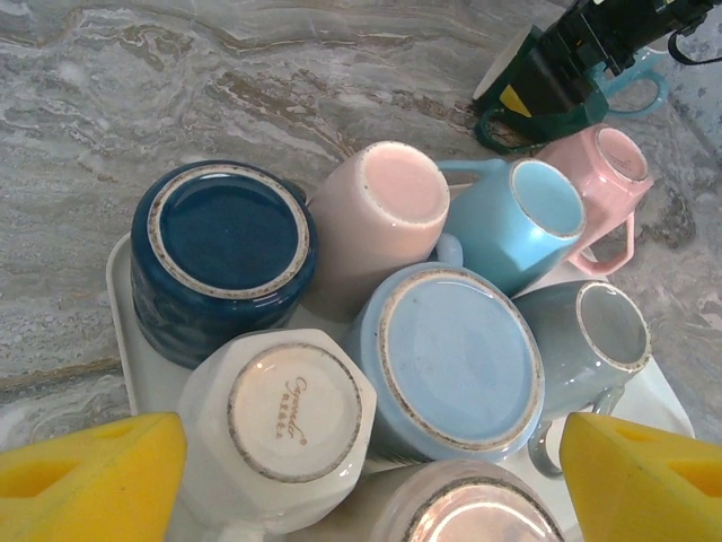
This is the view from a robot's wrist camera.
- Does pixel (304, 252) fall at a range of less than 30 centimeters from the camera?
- yes
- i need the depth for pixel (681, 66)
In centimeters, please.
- about 68.9 centimeters
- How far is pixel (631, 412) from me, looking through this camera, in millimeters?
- about 348 millimeters
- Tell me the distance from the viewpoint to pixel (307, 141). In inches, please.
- about 14.0 inches
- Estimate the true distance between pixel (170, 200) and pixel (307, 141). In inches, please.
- about 7.1 inches
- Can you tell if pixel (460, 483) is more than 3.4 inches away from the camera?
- yes
